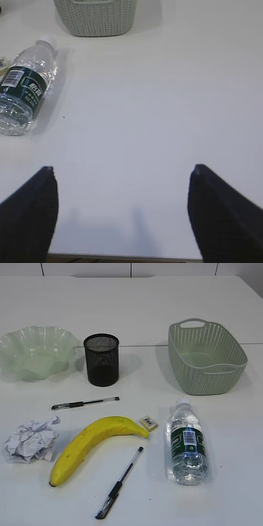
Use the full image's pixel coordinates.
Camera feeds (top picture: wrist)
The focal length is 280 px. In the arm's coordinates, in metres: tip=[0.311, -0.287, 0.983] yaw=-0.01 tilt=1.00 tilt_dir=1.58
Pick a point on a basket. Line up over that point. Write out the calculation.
Basket: at (94, 13)
Spot straight below the gripper: (127, 246)
Offset right in the image ≈ -0.045 m
Offset up in the image ≈ 0.359 m
Image right, in the arm's axes = (cos(yaw), sin(yaw)) = (cos(-0.01), sin(-0.01)) = (1.000, -0.010)
Image up, in the arm's axes = (-sin(yaw), cos(yaw)) = (0.010, 1.000)
Move = offset right × image right + offset up × image up = -0.045 × (1.000, -0.010) + 0.359 × (0.010, 1.000) = (-0.041, 0.359) m
New position = tip + move = (0.311, -0.287) + (-0.041, 0.359) = (0.270, 0.072) m
Length of the move = √((-0.041)² + 0.359²) = 0.361 m
Lined up to begin with (within 0.02 m)? 0.361 ≥ 0.02, so no
